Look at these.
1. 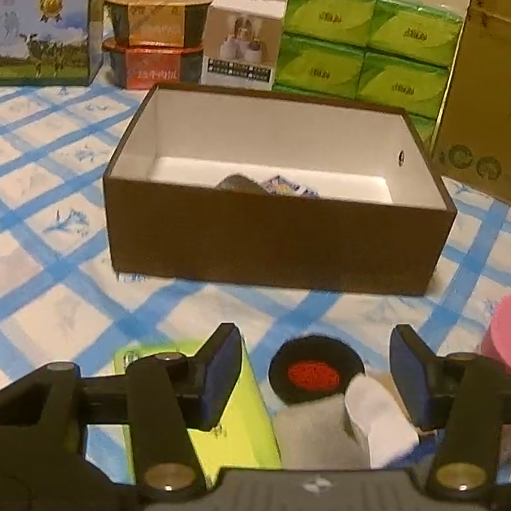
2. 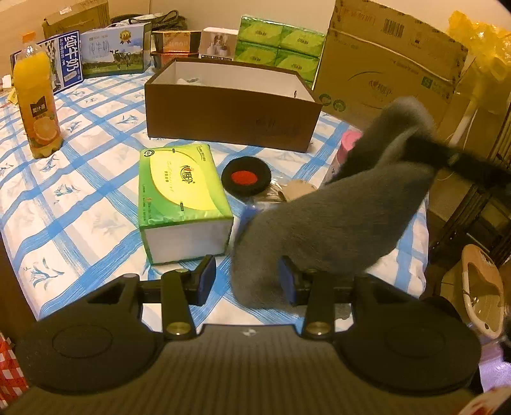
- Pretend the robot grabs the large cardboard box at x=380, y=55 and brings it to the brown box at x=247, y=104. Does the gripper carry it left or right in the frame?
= left
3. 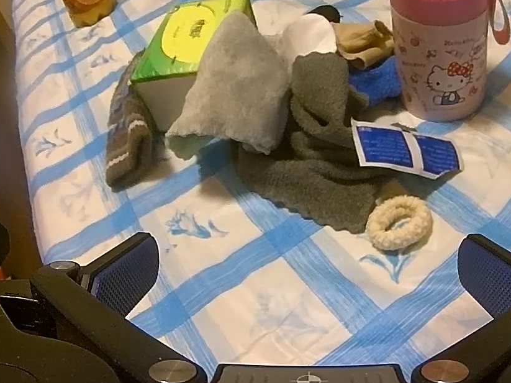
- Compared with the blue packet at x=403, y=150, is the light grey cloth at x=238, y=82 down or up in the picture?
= up
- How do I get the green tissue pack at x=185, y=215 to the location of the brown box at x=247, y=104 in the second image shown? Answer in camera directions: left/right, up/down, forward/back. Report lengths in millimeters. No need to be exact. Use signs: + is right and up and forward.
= 60, 192, 182
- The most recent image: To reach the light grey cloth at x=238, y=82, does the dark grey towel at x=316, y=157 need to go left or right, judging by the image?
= left
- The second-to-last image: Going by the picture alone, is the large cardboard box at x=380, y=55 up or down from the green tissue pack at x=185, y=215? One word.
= up
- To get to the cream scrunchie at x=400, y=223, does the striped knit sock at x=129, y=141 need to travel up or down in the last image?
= down
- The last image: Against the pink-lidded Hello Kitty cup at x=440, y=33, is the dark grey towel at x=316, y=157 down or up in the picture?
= down
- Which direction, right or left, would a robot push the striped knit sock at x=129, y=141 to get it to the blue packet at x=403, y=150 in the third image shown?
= right
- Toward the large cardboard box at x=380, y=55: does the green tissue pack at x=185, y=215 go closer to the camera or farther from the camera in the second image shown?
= farther
